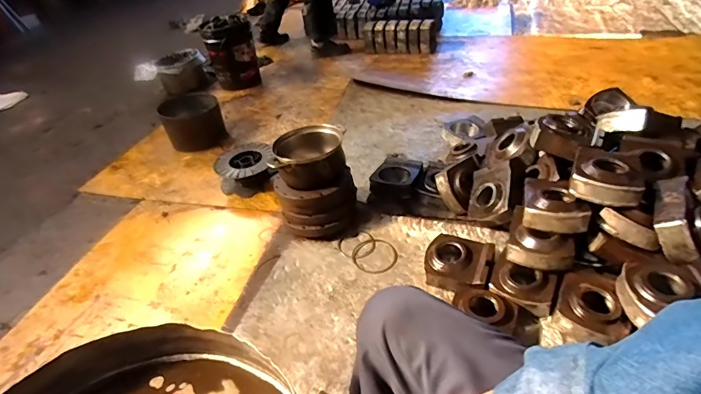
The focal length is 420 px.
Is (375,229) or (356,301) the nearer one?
(356,301)

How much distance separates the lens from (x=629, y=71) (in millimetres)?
1788

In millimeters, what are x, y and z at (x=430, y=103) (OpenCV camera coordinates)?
(365, -426, 1907)

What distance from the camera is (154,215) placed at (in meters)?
1.627

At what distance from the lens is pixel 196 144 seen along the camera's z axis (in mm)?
1978

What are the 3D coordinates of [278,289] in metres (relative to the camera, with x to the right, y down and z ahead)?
(-0.207, 0.263, 1.194)

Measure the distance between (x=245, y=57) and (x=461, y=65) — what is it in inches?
45.98

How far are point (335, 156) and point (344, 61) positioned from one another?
1.437 metres

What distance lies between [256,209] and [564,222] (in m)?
1.012

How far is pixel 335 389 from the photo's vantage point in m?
0.970

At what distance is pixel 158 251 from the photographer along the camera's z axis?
1.472 meters

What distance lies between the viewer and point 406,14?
2.549 m

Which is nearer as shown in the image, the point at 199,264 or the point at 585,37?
the point at 199,264

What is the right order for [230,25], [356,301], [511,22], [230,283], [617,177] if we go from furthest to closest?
[511,22], [230,25], [230,283], [356,301], [617,177]

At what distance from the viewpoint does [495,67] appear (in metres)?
2.084

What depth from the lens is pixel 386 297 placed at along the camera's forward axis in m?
0.543

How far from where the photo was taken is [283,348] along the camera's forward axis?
106.9cm

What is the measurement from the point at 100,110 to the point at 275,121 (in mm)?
1199

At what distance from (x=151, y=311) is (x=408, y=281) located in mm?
779

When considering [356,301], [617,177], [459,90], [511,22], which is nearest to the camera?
[617,177]

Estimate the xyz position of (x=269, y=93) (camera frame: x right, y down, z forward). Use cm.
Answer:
(-44.4, -57.1, 230.3)

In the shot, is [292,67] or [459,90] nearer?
[459,90]

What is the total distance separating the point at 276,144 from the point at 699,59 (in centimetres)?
181.7
